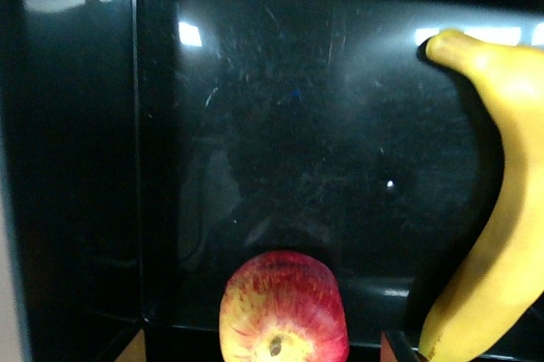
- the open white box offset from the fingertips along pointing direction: can't see any open white box
- sideways and up-down fingertip shift to the apple @ (282, 323): right by 0.007 meters; up by 0.002 meters
- the banana depth along approach from the gripper tips: 0.044 meters
- box (x, y): (296, 138)
